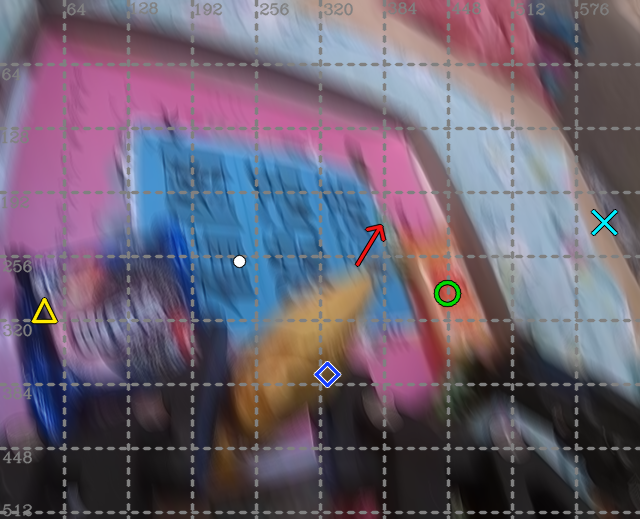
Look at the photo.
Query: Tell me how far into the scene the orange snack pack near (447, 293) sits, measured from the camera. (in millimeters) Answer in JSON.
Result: {"estimate_mm": 247}
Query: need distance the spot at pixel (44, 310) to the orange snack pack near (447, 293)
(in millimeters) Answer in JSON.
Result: {"estimate_mm": 214}
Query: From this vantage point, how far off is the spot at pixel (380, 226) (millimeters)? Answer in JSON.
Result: {"estimate_mm": 276}
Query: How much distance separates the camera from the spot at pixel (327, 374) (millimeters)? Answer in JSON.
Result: {"estimate_mm": 86}
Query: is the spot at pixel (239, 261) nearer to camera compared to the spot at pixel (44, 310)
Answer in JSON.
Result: {"estimate": false}
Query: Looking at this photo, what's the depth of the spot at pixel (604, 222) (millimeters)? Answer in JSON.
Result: {"estimate_mm": 1016}
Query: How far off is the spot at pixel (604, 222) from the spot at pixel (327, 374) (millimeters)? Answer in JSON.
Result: {"estimate_mm": 1262}
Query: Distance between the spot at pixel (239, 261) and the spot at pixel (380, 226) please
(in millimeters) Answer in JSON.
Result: {"estimate_mm": 117}
